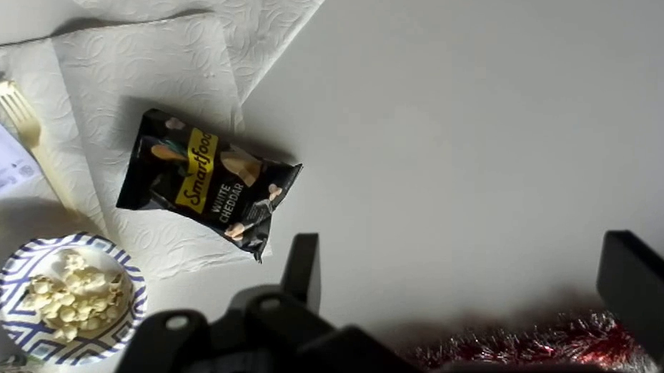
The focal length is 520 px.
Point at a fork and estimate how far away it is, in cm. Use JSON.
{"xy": [30, 131], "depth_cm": 55.8}
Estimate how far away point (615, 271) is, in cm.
15.1
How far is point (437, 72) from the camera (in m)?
0.61
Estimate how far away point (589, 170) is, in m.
0.66
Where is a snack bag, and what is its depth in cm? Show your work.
Location: (206, 176)
Endpoints: (130, 155), (275, 209)
Apparent span = √((275 - 130)² + (209 - 155)²) = 155 px
True span ≈ 15.9 cm
Depth = focal length × true span / apparent span = 520 × 15.9 / 155 = 53.3 cm
